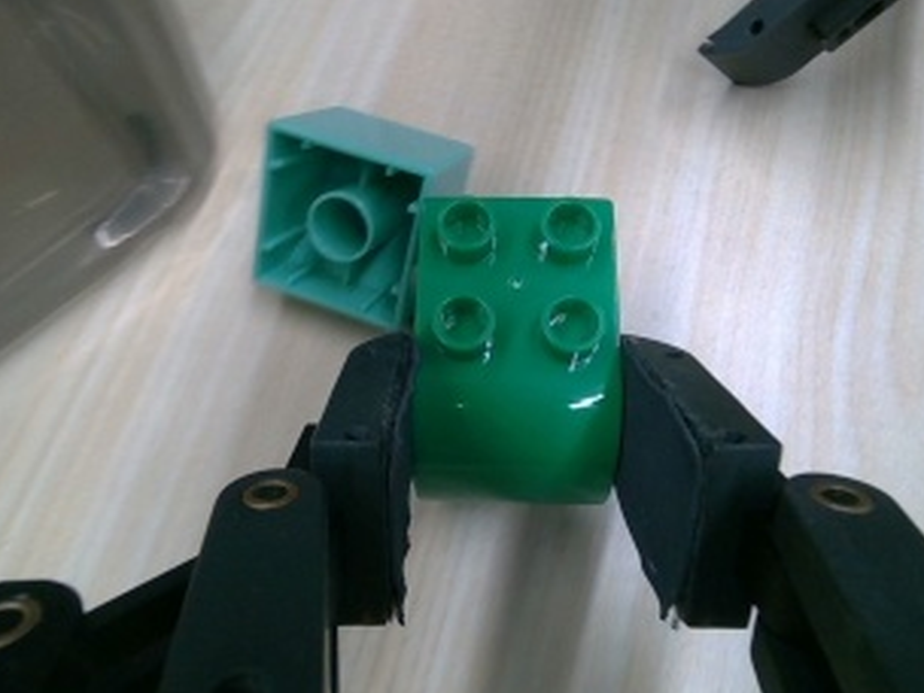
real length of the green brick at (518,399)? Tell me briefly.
Best guess, 4.2 centimeters.
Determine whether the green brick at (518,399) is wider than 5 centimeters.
No
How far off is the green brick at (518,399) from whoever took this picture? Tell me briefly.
Roughly 9.0 centimeters.
